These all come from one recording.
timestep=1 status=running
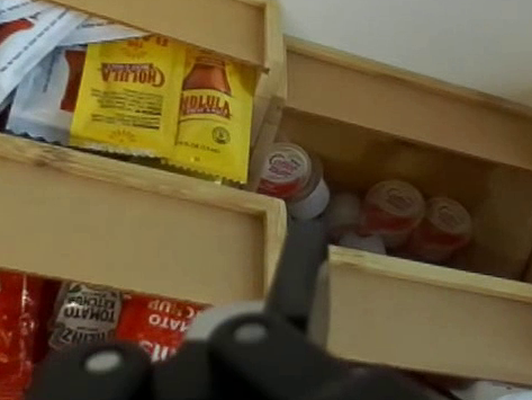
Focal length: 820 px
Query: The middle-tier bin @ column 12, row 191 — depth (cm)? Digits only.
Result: 27.7
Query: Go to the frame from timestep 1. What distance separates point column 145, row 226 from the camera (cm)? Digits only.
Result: 28.5
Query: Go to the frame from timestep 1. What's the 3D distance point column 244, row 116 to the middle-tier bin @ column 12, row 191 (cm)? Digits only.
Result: 11.0
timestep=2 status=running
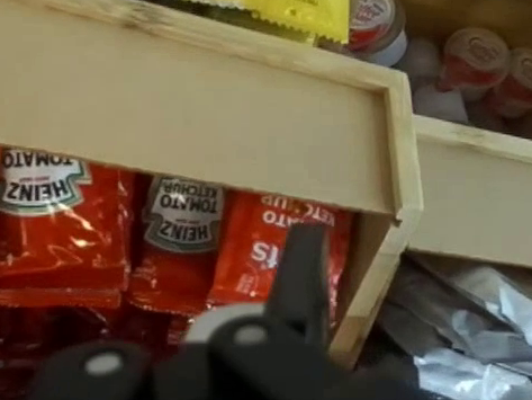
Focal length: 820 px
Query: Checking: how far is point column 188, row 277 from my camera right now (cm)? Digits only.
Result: 24.6
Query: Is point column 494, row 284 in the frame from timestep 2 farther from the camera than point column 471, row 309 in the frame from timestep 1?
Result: no
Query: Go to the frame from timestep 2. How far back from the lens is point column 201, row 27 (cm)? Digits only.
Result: 22.8
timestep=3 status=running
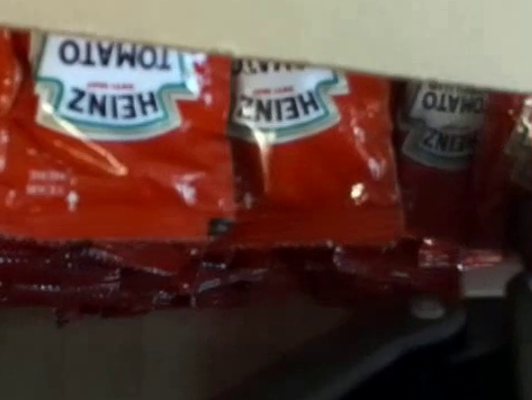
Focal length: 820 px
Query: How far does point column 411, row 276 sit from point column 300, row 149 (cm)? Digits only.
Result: 7.9
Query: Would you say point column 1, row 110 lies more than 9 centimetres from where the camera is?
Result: yes
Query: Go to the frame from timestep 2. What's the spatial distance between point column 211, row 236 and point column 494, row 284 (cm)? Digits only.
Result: 8.5
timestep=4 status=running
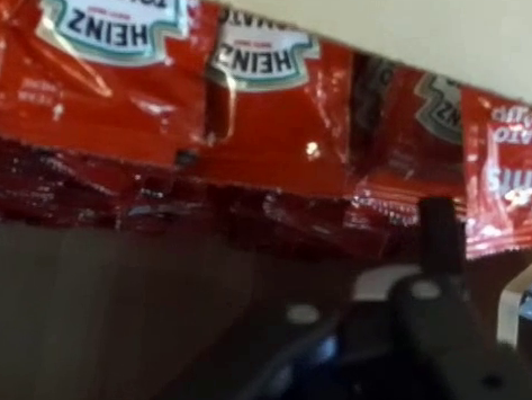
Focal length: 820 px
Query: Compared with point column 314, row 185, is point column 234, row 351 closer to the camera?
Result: yes
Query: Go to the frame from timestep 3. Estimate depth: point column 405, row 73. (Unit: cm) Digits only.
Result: 13.3
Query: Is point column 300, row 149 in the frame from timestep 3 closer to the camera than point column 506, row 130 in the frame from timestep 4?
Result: yes
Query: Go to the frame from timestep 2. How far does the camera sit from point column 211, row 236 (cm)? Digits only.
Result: 24.7
